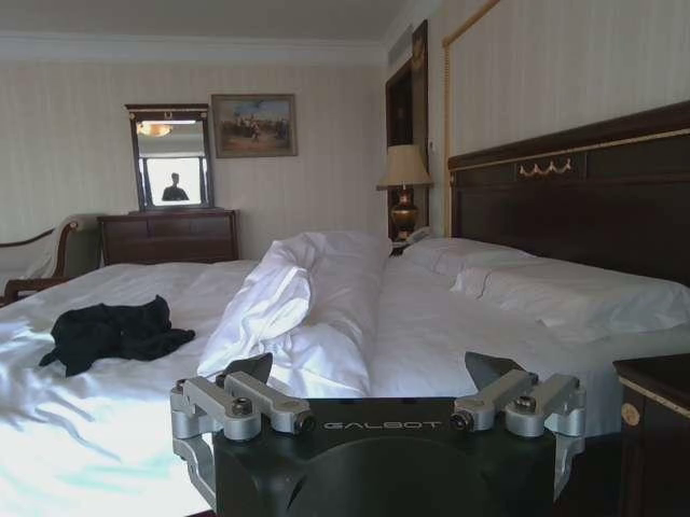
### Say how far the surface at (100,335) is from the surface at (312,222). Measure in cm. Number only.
348.6

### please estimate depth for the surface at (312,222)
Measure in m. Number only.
4.429

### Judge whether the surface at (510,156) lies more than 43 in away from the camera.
Yes

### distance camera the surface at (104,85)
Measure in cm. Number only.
388.7

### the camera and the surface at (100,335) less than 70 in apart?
Yes

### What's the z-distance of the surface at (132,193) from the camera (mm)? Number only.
4071

